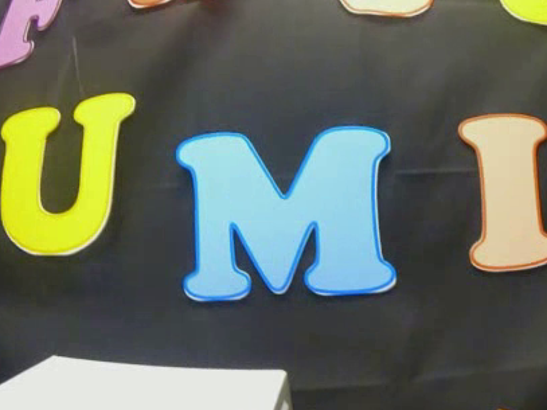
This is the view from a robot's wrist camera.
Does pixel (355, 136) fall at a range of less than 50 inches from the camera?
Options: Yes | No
Yes
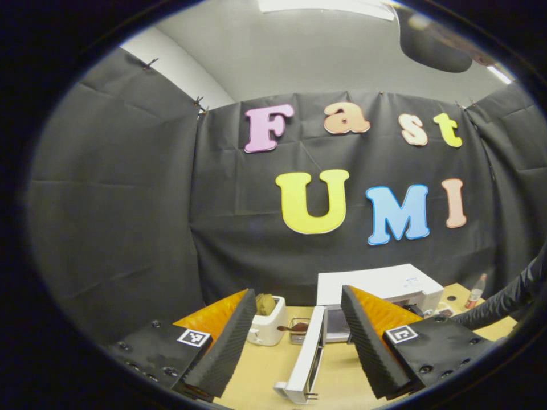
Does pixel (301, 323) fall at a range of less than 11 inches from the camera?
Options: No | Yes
No
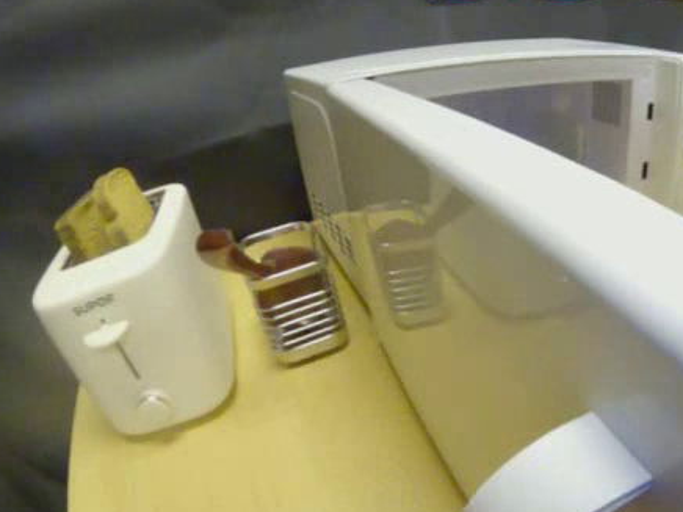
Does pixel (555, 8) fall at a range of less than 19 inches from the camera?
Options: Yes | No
No
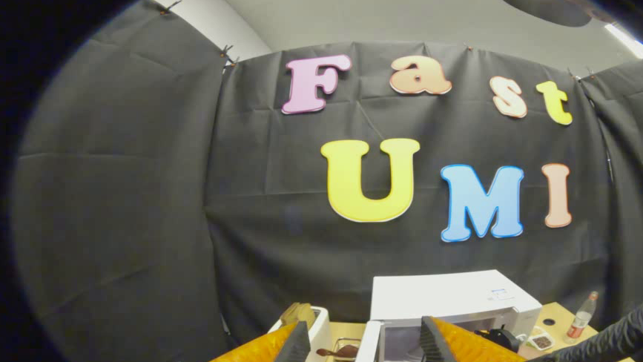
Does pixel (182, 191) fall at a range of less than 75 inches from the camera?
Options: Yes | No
Yes
